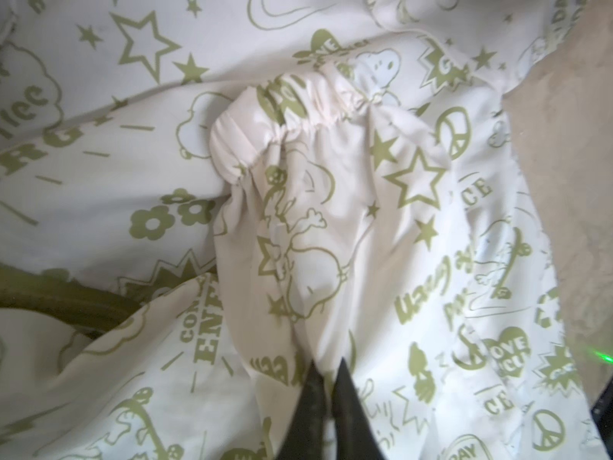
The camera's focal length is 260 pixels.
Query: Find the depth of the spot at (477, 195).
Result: 6.4in.
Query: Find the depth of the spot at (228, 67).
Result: 5.4in.
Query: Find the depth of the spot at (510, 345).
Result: 6.6in.
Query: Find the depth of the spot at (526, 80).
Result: 7.5in.
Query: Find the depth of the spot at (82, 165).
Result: 3.9in.
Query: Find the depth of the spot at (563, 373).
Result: 7.5in.
